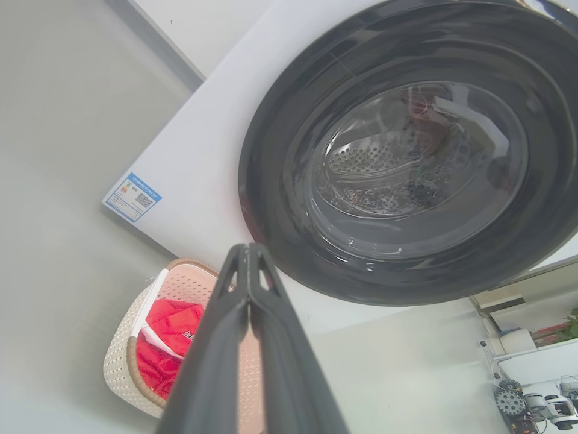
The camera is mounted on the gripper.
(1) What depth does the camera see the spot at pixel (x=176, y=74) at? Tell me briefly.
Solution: 1030 millimeters, roughly.
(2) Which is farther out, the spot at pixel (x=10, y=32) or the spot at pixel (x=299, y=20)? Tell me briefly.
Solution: The spot at pixel (x=10, y=32), I'd say.
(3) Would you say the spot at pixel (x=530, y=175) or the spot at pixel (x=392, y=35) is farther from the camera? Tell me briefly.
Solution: The spot at pixel (x=530, y=175) is the more distant one.
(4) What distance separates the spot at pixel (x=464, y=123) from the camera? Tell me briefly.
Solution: I'd estimate 404 millimeters.
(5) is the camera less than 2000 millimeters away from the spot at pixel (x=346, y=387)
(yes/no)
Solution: yes
